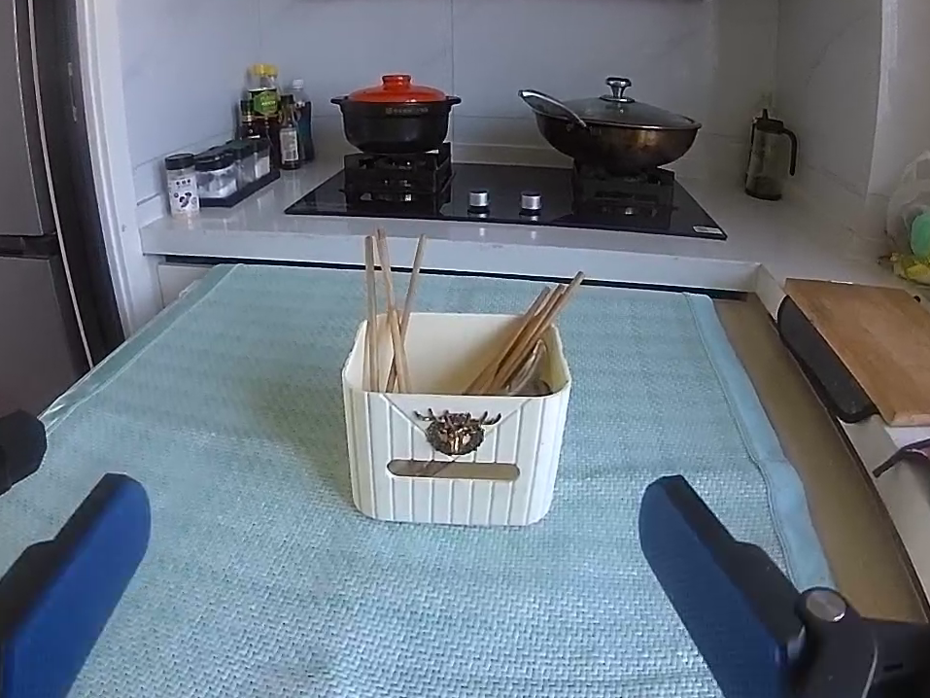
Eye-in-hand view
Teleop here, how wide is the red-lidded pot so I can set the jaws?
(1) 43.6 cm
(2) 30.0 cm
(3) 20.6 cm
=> (3) 20.6 cm
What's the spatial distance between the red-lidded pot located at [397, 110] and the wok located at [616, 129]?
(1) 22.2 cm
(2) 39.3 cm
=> (2) 39.3 cm
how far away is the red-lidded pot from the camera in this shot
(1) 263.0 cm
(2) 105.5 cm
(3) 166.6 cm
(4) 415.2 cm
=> (2) 105.5 cm
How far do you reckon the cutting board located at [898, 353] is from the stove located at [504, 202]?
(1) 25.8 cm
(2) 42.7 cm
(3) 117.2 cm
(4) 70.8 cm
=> (4) 70.8 cm
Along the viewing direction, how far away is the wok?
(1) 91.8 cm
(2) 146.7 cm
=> (1) 91.8 cm
